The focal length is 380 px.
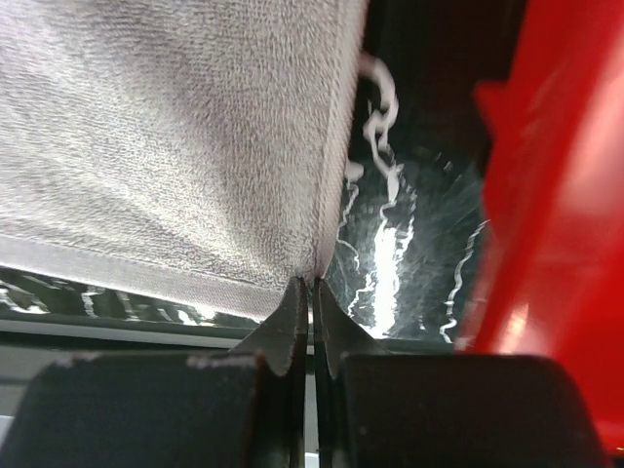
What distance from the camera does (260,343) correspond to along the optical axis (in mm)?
85

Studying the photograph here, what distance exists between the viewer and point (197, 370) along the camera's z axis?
33mm

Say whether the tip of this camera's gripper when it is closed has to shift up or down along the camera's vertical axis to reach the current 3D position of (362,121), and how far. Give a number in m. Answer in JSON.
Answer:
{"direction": "up", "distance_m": 0.058}

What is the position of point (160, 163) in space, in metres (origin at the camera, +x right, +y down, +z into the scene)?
(-0.054, -0.026, 0.133)

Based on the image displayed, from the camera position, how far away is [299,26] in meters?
0.107

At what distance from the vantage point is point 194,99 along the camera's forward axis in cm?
11.9

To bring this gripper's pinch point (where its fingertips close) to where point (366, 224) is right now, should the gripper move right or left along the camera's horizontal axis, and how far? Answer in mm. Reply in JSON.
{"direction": "right", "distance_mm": 22}

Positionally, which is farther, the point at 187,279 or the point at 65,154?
the point at 187,279

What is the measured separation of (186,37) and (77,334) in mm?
217

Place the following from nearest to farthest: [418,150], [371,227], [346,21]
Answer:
1. [346,21]
2. [418,150]
3. [371,227]

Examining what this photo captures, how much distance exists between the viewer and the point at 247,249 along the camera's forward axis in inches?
5.81

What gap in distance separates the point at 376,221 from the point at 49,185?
0.414ft

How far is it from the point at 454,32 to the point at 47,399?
0.118m

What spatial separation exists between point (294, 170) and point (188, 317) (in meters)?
0.126

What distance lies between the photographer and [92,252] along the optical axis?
16.0cm

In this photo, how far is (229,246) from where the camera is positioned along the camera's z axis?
148mm

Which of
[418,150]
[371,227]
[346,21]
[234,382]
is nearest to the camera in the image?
[234,382]

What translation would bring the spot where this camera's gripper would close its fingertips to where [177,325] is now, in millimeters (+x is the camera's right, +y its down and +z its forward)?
(-78, 31, 72)

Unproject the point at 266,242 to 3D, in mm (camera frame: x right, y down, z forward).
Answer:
(-19, 2, 144)

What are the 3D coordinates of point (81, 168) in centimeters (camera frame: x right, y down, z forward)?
(-8.5, -2.5, 13.7)

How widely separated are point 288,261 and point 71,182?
0.086m

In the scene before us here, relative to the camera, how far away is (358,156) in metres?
0.134

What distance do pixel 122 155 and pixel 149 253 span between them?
43mm

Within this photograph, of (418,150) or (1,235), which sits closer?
(418,150)

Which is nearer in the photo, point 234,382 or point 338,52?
point 234,382

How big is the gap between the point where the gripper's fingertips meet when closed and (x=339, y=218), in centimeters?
3.0

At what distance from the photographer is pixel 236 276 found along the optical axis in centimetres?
15.6
